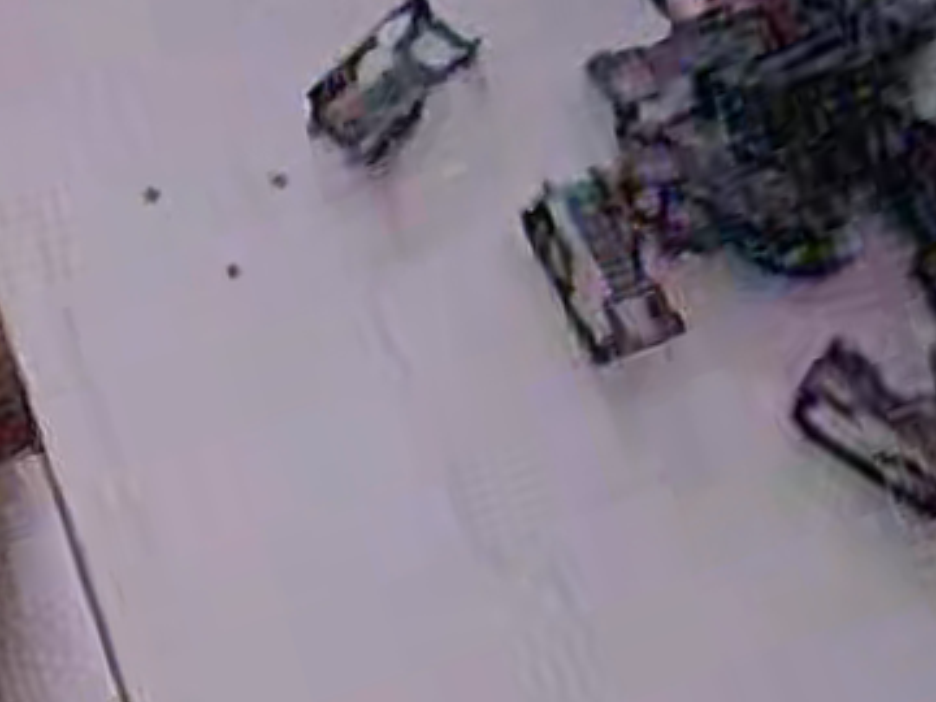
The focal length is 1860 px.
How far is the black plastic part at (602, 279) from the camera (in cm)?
38.5
